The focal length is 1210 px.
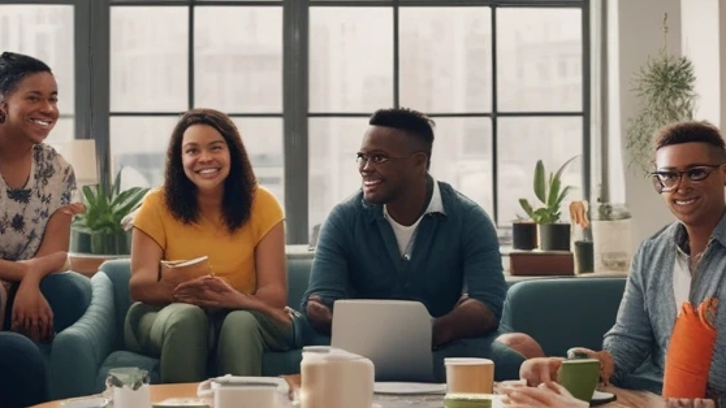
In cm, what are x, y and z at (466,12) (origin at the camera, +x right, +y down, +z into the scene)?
(63, -119, 758)

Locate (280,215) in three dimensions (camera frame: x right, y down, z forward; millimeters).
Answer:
(-293, 39, 4248)

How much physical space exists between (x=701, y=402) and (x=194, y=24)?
562cm

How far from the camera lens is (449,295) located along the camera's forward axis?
13.3 ft

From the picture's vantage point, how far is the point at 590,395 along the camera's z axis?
2.15 meters

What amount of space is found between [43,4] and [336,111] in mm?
1917

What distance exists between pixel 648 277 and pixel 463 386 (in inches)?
47.1

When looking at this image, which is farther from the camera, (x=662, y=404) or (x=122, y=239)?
(x=122, y=239)

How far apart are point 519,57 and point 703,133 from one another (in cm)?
464

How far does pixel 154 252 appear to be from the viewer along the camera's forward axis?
4000mm

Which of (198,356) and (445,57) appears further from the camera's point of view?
(445,57)

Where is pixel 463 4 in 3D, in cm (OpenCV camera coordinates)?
(62, -124, 757)

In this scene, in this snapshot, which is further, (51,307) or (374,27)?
(374,27)

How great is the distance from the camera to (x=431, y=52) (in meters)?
7.58

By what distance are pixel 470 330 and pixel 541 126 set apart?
3.95 meters

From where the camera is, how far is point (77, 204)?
3764 mm

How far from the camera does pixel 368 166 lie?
3.99 meters

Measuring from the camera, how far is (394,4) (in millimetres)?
7522

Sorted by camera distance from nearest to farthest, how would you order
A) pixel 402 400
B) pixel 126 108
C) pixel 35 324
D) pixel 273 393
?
pixel 273 393
pixel 402 400
pixel 35 324
pixel 126 108

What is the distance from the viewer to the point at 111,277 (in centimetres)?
439

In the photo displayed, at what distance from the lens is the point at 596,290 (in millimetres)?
4222

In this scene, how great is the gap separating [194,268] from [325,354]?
6.17 ft

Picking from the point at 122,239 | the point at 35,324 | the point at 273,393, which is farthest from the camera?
the point at 122,239
